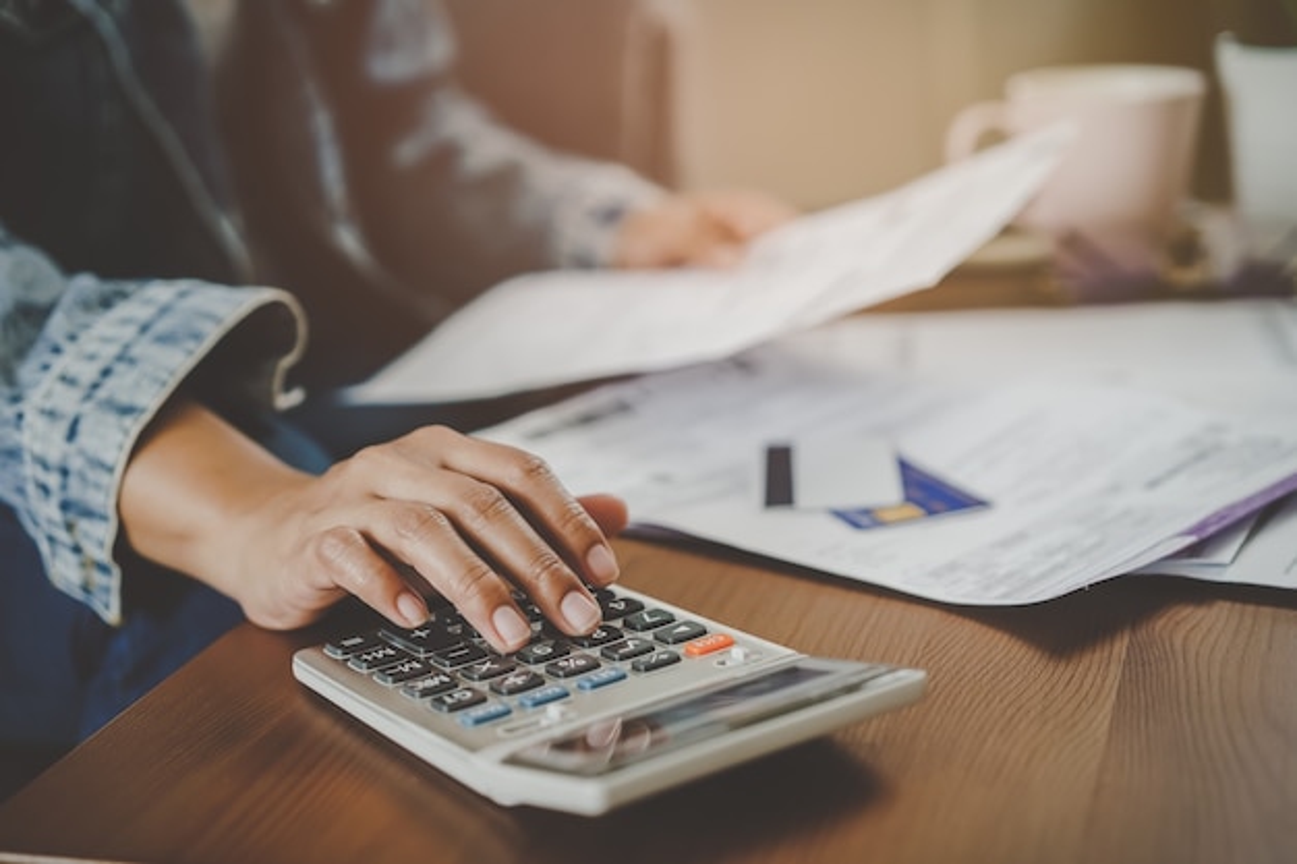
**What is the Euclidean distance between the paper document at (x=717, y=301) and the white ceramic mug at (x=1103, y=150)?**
The real-world distance between the paper document at (x=717, y=301) and the white ceramic mug at (x=1103, y=150) is approximately 19.9 cm.

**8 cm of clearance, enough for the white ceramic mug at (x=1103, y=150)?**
no

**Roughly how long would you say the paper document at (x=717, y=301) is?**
Lengthwise, the paper document at (x=717, y=301) comes in at around 31.6 cm.

